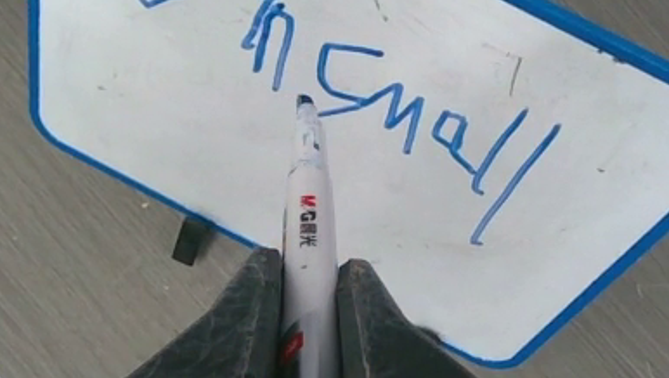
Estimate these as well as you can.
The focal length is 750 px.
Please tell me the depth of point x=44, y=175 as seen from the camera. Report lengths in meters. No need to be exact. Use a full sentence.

The distance from the camera to point x=44, y=175 is 0.44 m.

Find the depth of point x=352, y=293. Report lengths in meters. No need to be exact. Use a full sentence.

From where the picture was taken, point x=352, y=293 is about 0.12 m away.

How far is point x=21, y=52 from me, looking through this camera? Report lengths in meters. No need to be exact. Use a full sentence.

In camera coordinates, point x=21, y=52 has a depth of 0.44 m.

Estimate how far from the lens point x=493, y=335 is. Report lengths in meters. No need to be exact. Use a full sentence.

The distance from the camera to point x=493, y=335 is 0.40 m.

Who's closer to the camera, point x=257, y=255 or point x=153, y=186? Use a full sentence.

Comparing point x=257, y=255 with point x=153, y=186, the nearer to the camera is point x=257, y=255.

